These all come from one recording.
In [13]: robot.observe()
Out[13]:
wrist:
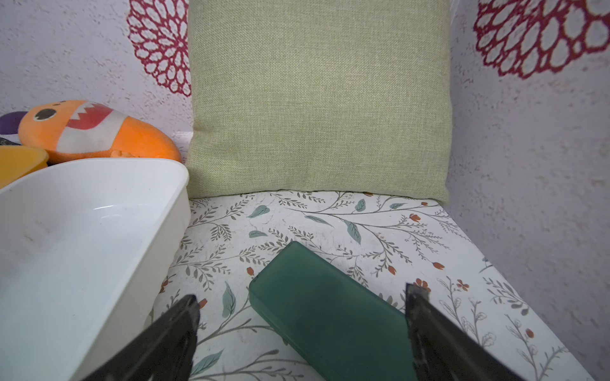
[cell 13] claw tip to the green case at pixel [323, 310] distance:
102 mm
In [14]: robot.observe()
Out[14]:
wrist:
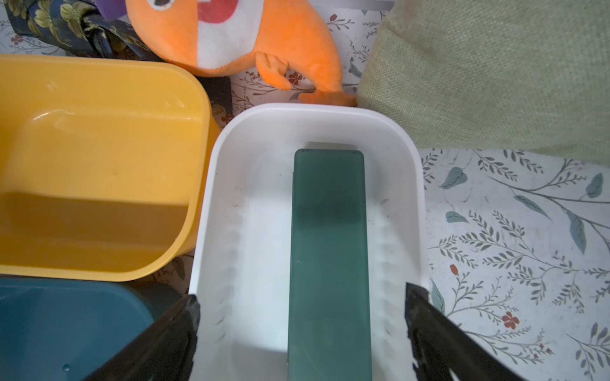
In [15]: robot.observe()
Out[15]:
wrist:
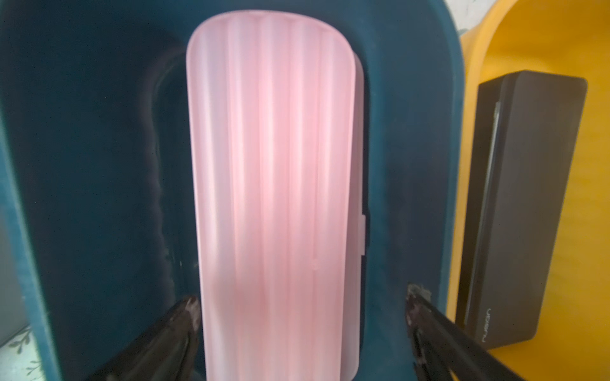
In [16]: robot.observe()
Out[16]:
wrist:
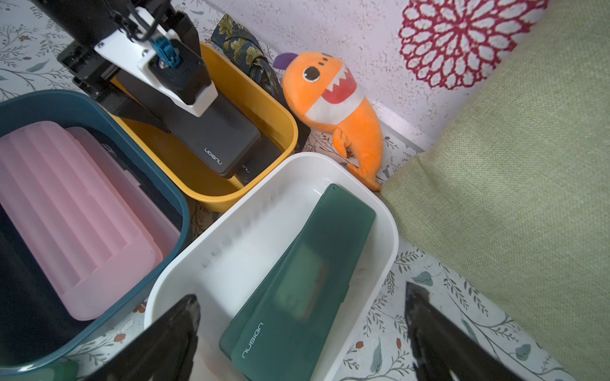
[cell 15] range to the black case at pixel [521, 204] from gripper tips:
178 mm
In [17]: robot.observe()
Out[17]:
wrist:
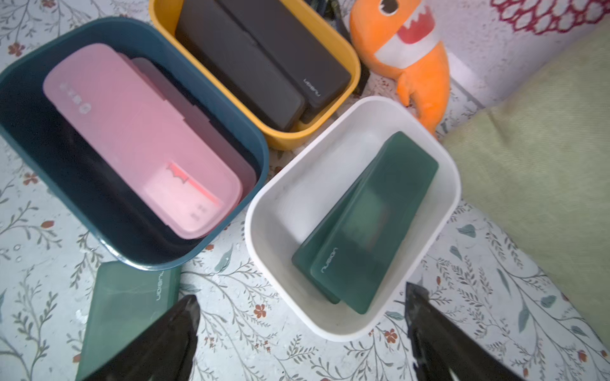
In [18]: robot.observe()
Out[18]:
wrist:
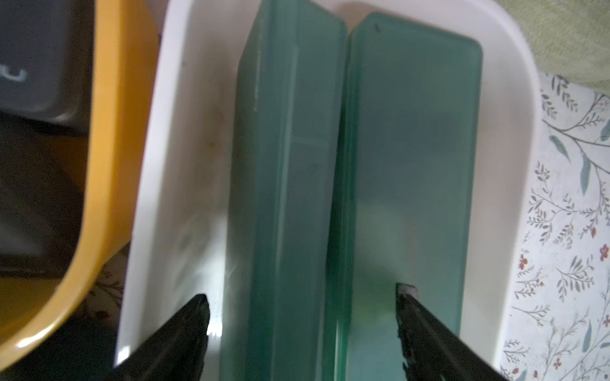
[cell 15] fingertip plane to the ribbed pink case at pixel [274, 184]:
28 mm
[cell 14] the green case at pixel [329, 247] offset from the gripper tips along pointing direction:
77 mm
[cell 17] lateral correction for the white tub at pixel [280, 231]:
29 mm to the left
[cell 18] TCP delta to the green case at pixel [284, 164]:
7 mm to the left, 62 mm up and 4 mm forward
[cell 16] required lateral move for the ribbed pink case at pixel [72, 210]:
left
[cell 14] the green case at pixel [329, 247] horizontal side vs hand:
right
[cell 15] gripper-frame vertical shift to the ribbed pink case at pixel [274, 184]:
43 mm up
